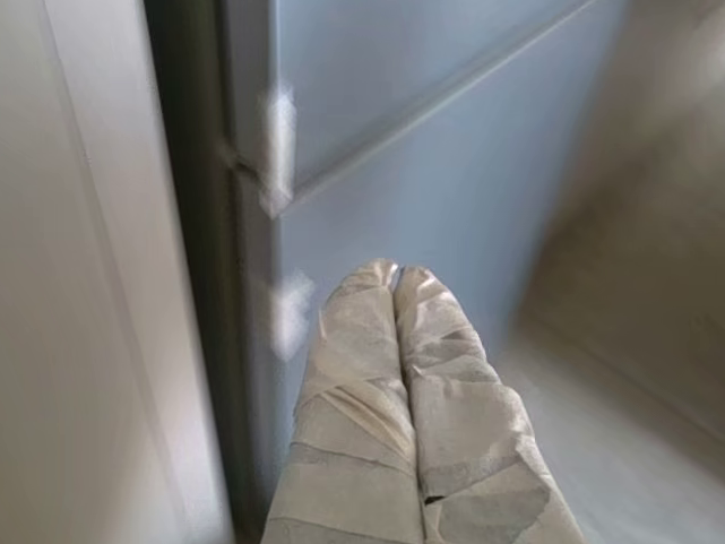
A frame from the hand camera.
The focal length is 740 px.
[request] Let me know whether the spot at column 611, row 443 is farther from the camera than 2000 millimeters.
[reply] no
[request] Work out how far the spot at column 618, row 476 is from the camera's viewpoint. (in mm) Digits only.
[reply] 1263
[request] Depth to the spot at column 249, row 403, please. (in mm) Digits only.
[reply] 767
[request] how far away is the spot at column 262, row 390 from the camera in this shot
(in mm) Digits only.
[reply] 730
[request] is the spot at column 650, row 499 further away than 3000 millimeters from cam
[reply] no
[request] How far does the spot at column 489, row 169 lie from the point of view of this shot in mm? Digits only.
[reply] 823
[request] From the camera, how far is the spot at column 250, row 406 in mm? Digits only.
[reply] 769
